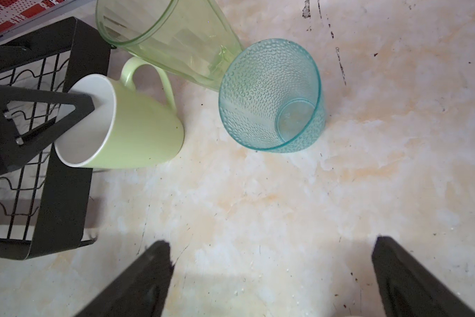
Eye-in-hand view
What's the image-vertical offset of the olive-green tumbler at (164, 16) from the gripper's line in the wrist camera, in centimetres? Answer in a sentence.
The up/down move of the end effector in its own frame that lines it up with the olive-green tumbler at (164, 16) is 7.8 cm up.
How far should you strafe to line up with the olive-green tumbler at (164, 16), in centimetres? Answer in a sentence.
The TCP must translate sideways to align with the olive-green tumbler at (164, 16), by 7.4 cm to the left.
How far should the end effector advance along its axis to be level with the olive-green tumbler at (164, 16), in centimetres? Answer in a sentence.
The remaining forward travel before the fingers are even with the olive-green tumbler at (164, 16) is 11.3 cm.
